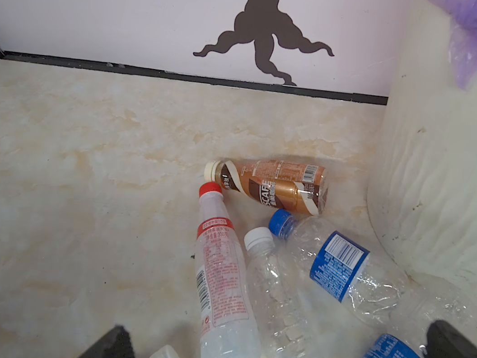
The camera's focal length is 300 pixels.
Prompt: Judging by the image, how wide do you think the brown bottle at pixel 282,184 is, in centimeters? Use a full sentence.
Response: The brown bottle at pixel 282,184 has a width of 5.1 centimeters.

